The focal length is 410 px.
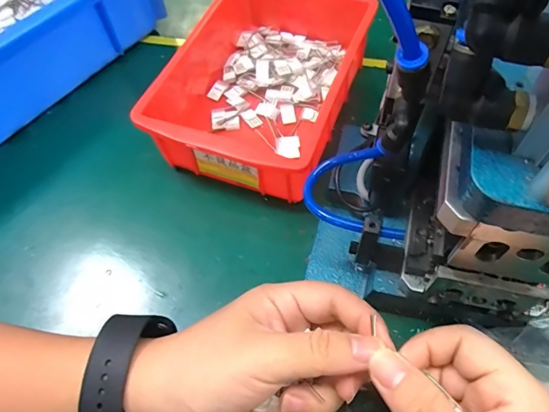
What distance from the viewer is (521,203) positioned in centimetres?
12.3

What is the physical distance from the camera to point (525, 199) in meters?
0.123

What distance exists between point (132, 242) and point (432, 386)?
0.240 meters

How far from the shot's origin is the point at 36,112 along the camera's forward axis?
38.2 centimetres

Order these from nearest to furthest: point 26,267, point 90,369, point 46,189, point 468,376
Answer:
point 468,376
point 90,369
point 26,267
point 46,189

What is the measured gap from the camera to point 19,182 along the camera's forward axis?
1.169 feet

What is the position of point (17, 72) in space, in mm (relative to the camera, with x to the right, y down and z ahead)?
(-188, -98, 340)

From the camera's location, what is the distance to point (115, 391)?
0.214 meters

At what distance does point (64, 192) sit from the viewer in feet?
1.135

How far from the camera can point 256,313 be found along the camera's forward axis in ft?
0.729

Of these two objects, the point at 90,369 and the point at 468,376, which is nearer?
the point at 468,376

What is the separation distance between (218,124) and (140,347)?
20.2 cm

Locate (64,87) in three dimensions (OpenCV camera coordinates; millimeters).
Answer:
(-178, -102, 388)

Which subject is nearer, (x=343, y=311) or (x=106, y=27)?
(x=343, y=311)

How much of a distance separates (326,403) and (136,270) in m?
0.172

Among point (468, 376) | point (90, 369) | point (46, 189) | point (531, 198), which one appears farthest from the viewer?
point (46, 189)

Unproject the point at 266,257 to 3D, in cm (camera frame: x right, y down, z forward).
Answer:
(-0.4, 3.9, 30.9)

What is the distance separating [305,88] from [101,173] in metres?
0.185

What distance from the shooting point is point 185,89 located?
359mm

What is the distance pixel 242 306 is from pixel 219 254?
0.092 meters

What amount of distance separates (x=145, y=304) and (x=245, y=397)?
0.124 metres

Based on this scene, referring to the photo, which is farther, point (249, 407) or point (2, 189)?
point (2, 189)

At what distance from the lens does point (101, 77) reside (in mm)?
410
